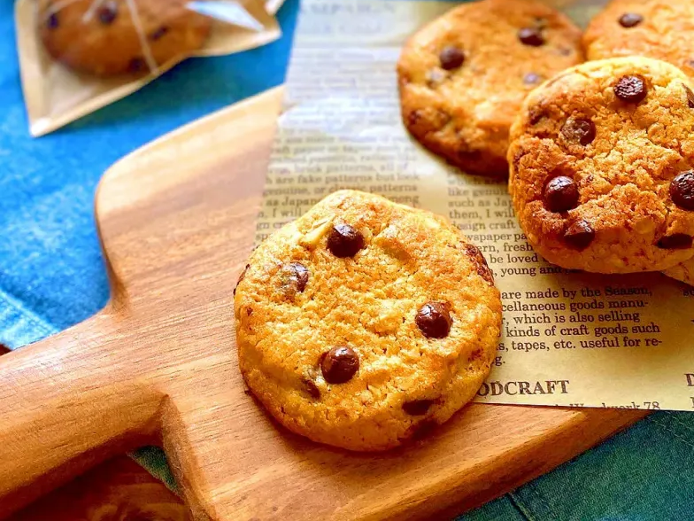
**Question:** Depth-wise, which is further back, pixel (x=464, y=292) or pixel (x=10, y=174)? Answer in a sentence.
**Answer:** Between pixel (x=464, y=292) and pixel (x=10, y=174), the more distant from the lens is pixel (x=10, y=174).

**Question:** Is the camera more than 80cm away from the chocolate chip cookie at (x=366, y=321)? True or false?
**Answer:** False.

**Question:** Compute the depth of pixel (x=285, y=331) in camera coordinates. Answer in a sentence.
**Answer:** Relative to the camera, pixel (x=285, y=331) sits at a depth of 42.1cm.

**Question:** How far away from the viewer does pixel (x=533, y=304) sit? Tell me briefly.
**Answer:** The distance between the lens and pixel (x=533, y=304) is 44.0cm.

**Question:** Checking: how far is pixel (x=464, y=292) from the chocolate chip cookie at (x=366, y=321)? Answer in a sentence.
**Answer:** In the real scene, pixel (x=464, y=292) and the chocolate chip cookie at (x=366, y=321) are separated by 3.4cm, point to point.

